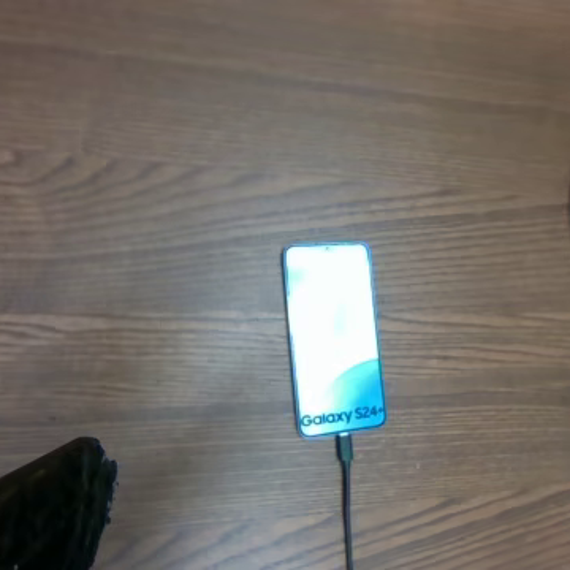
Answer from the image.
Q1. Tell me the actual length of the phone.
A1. roughly 157 mm

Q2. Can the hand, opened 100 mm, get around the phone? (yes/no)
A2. yes

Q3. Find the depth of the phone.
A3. roughly 436 mm

